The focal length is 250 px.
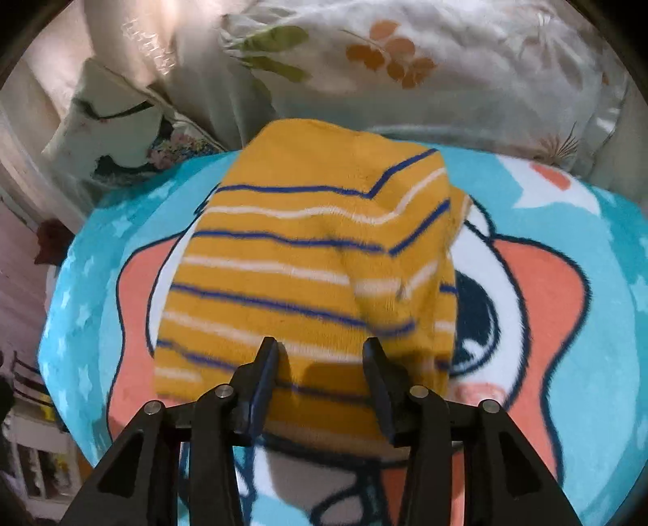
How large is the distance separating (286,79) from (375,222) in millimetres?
220

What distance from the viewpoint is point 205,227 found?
0.556 ft

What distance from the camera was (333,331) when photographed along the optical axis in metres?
0.121

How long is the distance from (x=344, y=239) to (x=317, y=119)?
221 millimetres

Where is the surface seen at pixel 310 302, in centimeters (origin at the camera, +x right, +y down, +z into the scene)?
(-0.5, 1.3, 13.0)

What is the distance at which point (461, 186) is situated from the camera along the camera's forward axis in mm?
204

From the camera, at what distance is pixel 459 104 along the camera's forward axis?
177mm

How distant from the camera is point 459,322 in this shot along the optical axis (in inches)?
6.00

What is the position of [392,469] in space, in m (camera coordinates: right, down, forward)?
(0.045, 0.121, 0.118)

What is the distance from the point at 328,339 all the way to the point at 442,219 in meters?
0.088

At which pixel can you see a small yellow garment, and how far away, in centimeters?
(308,263), 14.0 centimeters

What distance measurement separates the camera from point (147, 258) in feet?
0.862

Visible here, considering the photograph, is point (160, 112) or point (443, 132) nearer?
point (443, 132)

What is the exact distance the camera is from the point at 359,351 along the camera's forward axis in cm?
11.5

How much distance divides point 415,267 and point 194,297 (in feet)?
0.435

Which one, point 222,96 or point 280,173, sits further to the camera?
point 222,96

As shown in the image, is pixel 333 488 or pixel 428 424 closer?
pixel 428 424

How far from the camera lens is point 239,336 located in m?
0.130

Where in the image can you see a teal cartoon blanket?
(600,308)
